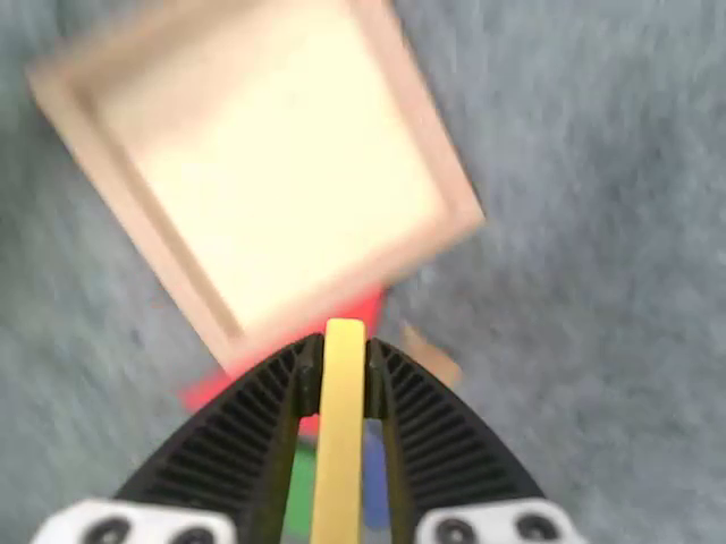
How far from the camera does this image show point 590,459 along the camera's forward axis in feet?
0.81

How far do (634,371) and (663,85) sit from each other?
0.13m

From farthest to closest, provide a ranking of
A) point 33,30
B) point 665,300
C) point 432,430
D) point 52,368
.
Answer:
1. point 665,300
2. point 52,368
3. point 33,30
4. point 432,430

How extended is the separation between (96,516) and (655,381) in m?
0.25

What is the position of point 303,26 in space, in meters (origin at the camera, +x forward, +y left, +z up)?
(0.190, 0.020, 0.088)

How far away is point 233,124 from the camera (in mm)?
195

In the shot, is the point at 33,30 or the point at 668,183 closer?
the point at 33,30

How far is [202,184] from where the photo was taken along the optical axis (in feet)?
0.65

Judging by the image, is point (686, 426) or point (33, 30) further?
point (686, 426)

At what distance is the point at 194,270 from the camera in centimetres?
20.6

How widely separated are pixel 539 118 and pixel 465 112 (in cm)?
3.1

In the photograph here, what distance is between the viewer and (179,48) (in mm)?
183

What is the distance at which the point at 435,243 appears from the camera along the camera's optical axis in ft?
0.69

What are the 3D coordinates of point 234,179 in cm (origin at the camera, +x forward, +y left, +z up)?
(20.1, 4.8, 3.4)

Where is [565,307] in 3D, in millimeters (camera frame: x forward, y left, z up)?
(230, -93, -19)

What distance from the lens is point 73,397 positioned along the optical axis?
21.3 cm

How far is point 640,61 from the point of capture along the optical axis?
0.21 metres

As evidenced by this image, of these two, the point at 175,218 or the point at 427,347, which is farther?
the point at 427,347

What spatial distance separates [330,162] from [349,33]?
0.05 m

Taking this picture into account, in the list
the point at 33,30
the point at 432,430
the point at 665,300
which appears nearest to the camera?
the point at 432,430

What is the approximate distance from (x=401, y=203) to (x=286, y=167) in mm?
48

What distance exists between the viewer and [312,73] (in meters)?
0.19

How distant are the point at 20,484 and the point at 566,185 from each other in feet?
0.86
